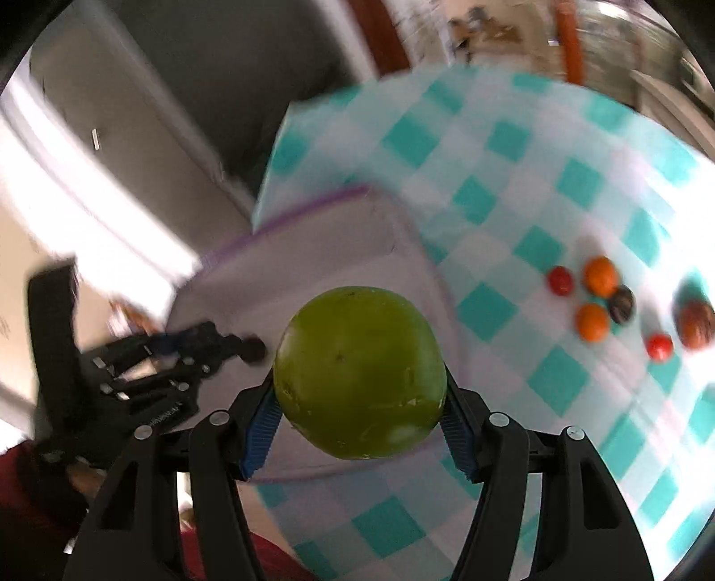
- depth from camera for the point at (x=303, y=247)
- roughly 32.7cm
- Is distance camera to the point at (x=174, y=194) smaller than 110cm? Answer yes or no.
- yes
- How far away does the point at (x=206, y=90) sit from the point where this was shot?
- roughly 37.7cm
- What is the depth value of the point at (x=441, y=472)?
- roughly 21.0cm
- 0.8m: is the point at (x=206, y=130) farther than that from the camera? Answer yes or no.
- no
